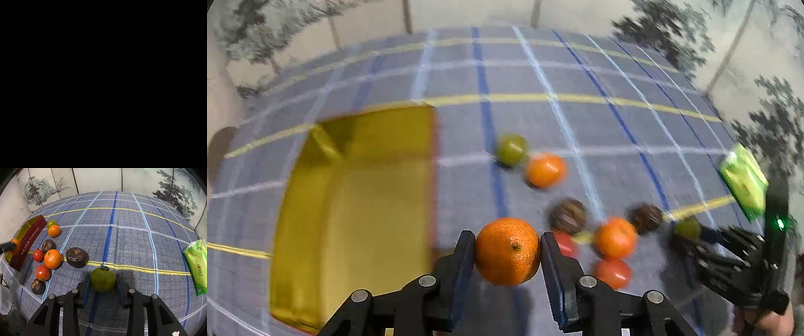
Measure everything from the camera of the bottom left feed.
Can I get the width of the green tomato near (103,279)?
0.036 m, roughly.
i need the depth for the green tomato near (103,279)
Approximately 0.097 m.
